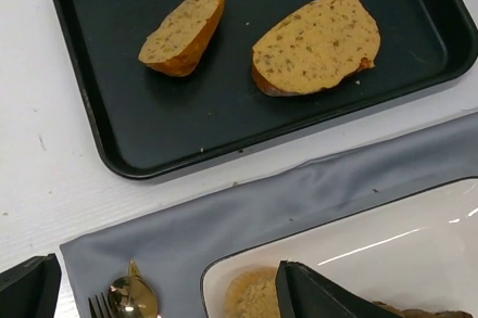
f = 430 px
sideways offset of the black tray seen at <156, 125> from fingertips ... left 1.9cm
the plate seen at <447, 247> L/R of the jaws ... right
the seeded bread slice seen at <174, 49> offset from the fingertips along pointing direction ... 25.5cm
